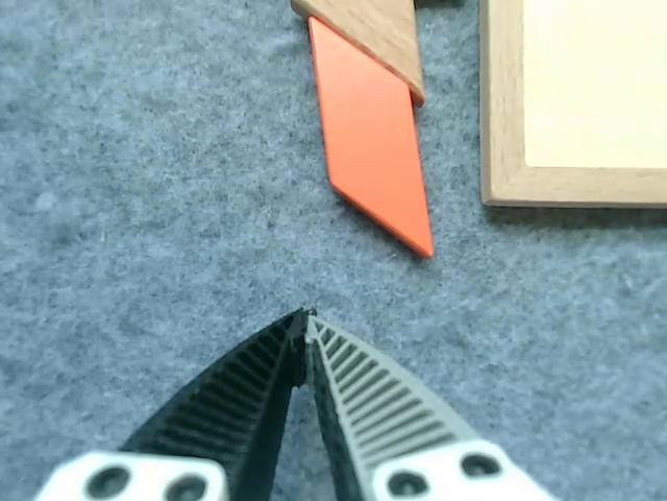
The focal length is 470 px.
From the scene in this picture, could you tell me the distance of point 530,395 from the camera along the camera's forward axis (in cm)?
13.2

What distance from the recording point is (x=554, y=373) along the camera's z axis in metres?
0.132

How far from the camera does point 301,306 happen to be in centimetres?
13.4

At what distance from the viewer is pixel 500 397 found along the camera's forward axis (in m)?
0.132

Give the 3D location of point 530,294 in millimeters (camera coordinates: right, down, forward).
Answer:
(56, 12, 134)

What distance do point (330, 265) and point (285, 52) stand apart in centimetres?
6.4

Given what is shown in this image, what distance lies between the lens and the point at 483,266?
5.30 inches

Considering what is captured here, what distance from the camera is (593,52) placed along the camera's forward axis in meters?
0.135

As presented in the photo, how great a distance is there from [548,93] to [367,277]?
0.073 m

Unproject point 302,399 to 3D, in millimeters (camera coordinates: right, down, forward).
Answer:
(-8, 41, 130)

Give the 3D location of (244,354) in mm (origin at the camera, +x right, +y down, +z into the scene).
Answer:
(-20, 24, 108)

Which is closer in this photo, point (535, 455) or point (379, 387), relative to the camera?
point (379, 387)

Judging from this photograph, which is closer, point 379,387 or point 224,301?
point 379,387

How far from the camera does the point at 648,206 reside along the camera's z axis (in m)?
0.128

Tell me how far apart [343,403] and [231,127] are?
86mm

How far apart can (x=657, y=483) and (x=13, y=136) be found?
208 mm

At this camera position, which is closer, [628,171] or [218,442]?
[218,442]

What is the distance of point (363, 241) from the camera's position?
0.135 meters

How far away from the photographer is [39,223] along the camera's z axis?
0.136 meters

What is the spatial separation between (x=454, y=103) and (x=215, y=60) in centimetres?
7.2

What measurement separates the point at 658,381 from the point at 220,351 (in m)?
0.123
